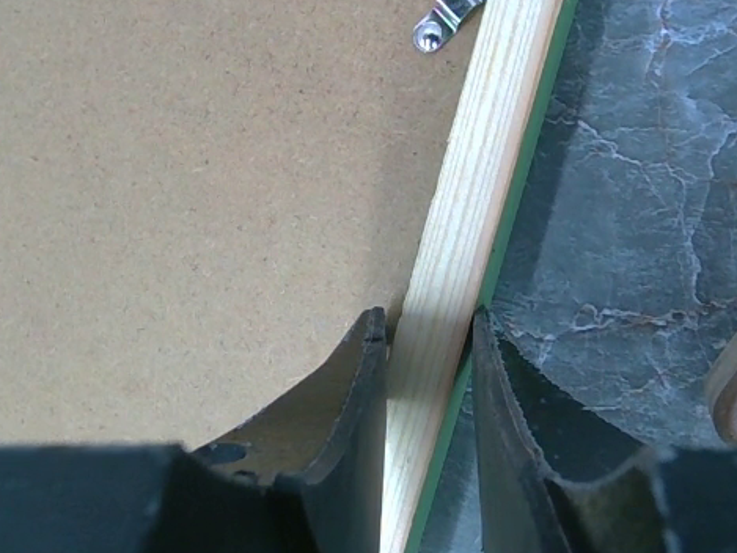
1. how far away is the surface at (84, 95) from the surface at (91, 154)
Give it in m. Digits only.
0.016
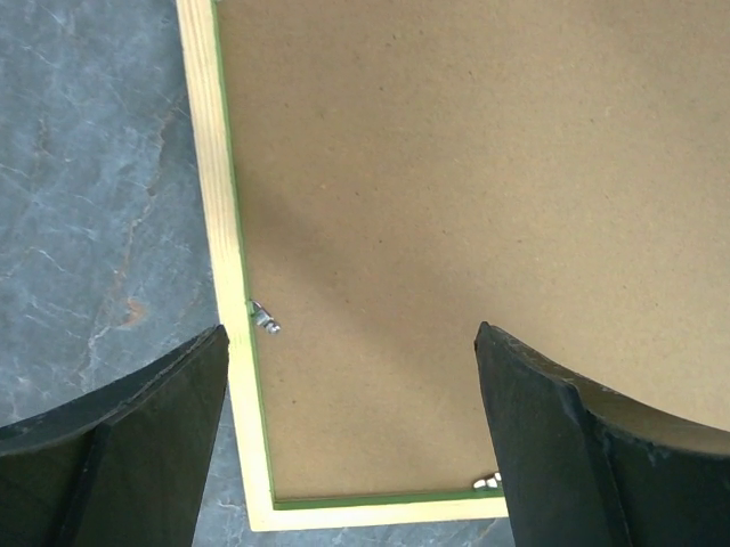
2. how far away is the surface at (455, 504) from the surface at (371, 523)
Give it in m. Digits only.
0.053
